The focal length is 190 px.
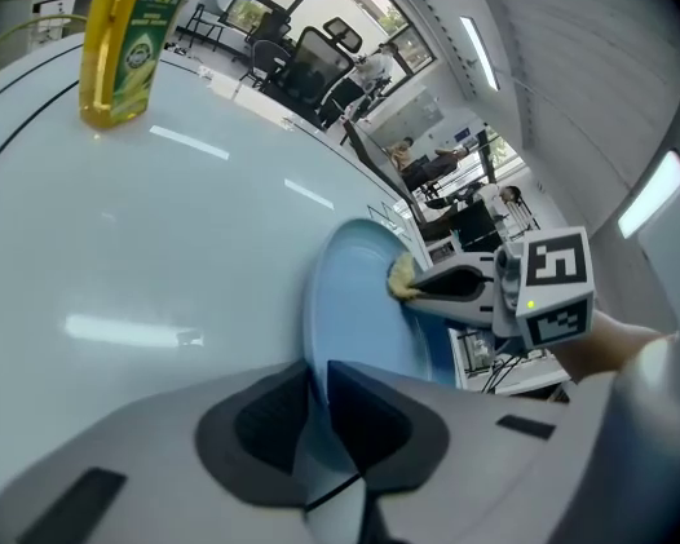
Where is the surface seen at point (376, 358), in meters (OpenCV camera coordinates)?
(0.032, 0.074, 0.159)

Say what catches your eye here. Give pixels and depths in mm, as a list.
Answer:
- sponge (400, 277): 240 mm

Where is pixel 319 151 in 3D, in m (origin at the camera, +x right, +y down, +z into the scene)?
(-0.028, -0.193, 0.281)

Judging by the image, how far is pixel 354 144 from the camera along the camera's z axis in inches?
47.51

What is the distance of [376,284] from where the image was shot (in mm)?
207

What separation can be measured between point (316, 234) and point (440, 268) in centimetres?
15.6

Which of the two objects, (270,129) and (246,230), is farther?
(270,129)

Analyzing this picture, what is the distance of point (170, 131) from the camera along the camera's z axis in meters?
0.10

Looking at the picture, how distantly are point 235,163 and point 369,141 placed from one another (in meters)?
1.60

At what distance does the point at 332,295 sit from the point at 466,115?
20.242 ft

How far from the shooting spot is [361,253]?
0.19 m

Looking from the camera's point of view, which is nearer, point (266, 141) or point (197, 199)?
point (197, 199)

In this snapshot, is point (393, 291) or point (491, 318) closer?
point (491, 318)

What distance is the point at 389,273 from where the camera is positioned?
0.795ft

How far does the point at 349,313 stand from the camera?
15.5 cm

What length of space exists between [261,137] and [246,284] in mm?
182

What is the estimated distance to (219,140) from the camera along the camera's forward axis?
140 millimetres

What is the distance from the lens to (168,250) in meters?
0.09
